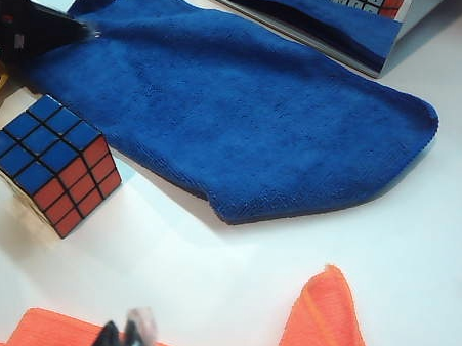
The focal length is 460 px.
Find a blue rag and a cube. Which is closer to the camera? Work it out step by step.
Blue rag: at (233, 110), depth ≈ 34.7 cm
Cube: at (52, 156), depth ≈ 27.8 cm
Compare the depths: 27.8 < 34.7
Closer to the camera: cube
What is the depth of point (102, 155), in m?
0.294
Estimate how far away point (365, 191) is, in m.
0.285
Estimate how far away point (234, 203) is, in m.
0.285
